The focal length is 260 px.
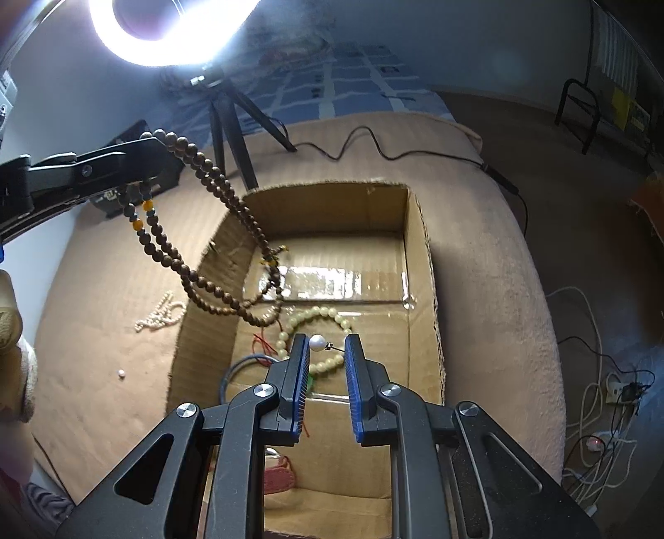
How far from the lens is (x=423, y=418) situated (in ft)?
0.205

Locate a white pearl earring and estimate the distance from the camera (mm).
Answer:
(318, 342), 130 mm

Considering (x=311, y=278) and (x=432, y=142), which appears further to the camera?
(x=432, y=142)

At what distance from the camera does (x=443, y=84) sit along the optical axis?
111.7cm

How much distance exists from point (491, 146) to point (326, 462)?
121.9 cm

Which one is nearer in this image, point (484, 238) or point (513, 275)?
point (513, 275)

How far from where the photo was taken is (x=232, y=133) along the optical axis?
0.263 m

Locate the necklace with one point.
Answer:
(216, 290)

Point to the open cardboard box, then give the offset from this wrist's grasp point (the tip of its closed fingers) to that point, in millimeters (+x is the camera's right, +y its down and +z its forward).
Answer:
(423, 257), offset (68, -49, 43)

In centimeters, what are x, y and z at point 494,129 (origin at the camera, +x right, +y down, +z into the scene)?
(82.5, -71.6, 89.7)

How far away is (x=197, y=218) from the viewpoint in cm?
33.8

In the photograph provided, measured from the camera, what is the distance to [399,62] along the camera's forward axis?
668 millimetres

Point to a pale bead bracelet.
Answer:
(316, 315)

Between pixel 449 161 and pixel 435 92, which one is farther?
pixel 435 92

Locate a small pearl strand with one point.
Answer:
[160,313]

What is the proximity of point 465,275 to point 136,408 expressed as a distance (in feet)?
1.257

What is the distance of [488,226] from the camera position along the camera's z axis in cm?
24.4

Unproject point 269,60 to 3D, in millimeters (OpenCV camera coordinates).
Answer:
(-222, -840, 715)

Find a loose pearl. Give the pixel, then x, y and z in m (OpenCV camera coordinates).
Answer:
[120, 374], at (-0.256, 0.123, 0.224)

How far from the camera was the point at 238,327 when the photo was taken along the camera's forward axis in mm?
229

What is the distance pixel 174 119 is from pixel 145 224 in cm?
74.4

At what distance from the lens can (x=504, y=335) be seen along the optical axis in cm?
18.4

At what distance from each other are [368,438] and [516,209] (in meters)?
0.893
